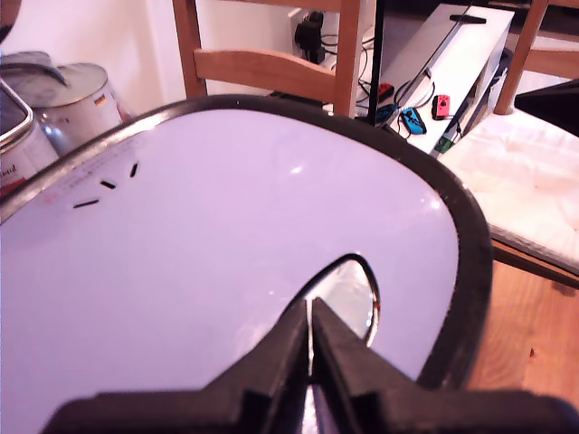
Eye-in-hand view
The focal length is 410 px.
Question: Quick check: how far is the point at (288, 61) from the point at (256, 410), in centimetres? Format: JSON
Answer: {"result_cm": 52.6}

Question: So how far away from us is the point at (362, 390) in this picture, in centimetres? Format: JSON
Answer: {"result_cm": 7.8}

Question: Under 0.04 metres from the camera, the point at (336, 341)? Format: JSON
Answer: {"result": false}

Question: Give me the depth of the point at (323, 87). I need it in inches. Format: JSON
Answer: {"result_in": 21.4}

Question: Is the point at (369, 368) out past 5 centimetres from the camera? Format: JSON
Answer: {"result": true}

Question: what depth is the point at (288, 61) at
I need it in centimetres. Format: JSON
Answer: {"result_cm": 53.7}

